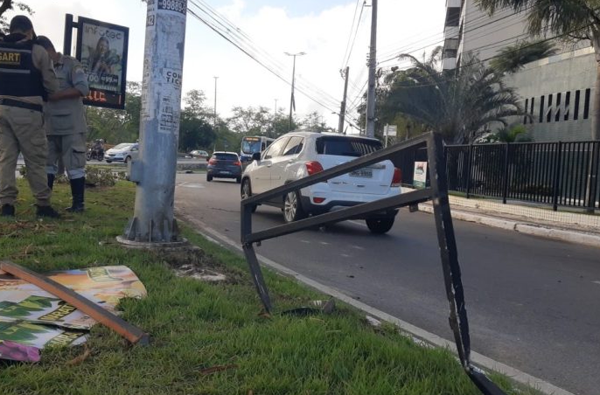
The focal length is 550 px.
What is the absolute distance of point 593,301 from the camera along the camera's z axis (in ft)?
17.9

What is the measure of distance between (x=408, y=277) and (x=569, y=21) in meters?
12.3

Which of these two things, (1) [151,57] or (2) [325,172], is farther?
(1) [151,57]

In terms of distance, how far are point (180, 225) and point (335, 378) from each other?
5.77 metres

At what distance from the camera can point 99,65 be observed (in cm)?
934

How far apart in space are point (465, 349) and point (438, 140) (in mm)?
867

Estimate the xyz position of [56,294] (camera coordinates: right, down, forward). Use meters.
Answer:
(-1.54, 0.62, 3.43)

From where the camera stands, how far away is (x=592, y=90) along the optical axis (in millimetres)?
21006

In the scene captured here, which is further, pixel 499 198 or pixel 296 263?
pixel 499 198

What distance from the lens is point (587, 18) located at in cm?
1516

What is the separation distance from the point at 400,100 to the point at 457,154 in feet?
35.7

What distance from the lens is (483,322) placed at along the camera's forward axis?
4.54 metres

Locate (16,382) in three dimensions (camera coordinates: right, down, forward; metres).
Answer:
(-1.22, 0.79, 2.33)

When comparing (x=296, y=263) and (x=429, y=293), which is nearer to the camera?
(x=429, y=293)

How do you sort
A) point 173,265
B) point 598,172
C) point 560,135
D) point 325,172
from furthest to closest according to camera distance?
point 560,135
point 598,172
point 173,265
point 325,172

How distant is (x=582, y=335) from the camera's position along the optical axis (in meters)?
4.33

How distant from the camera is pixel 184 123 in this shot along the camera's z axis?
64859 millimetres

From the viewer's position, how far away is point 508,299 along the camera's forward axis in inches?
210

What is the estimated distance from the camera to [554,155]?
13.7 metres

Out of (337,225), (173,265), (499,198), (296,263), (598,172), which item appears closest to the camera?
(173,265)

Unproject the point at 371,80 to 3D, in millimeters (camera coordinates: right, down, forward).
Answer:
(3107, -5110, 24165)

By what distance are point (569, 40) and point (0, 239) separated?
1799 cm

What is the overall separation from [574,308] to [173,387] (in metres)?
4.06
